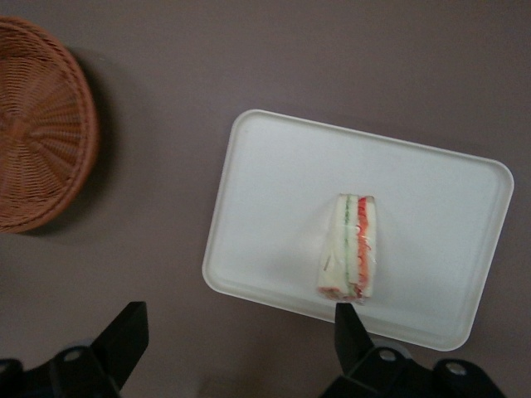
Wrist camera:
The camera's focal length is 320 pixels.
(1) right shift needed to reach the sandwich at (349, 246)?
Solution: yes
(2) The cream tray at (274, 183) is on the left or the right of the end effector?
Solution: That's right.
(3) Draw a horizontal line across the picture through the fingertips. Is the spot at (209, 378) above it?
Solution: No.
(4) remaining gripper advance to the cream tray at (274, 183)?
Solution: 12 in more.
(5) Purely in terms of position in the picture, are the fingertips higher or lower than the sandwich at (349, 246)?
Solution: The fingertips are lower in the picture.
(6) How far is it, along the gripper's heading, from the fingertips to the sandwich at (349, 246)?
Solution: 9 in ahead.
